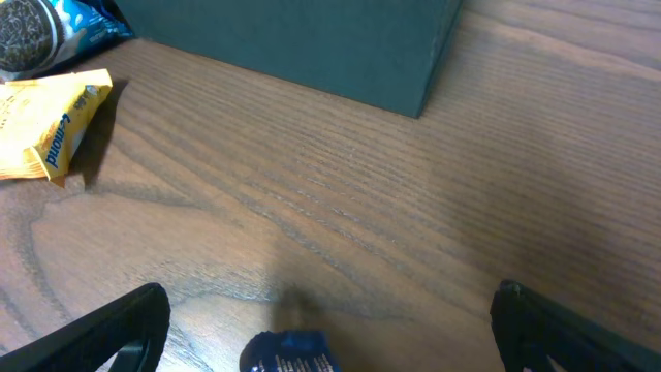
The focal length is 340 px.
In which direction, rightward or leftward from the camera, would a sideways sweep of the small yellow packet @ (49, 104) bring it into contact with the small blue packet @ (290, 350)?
Rightward
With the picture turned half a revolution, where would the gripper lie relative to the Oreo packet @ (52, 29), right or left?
Left
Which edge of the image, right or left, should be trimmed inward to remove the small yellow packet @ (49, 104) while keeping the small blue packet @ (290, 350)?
Left
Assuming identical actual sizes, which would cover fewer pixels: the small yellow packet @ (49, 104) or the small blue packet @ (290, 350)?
The small yellow packet
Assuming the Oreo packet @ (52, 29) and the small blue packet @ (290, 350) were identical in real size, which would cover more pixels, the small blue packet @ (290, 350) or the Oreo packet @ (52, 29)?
The small blue packet
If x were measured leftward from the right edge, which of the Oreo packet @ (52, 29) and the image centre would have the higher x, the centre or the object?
The object
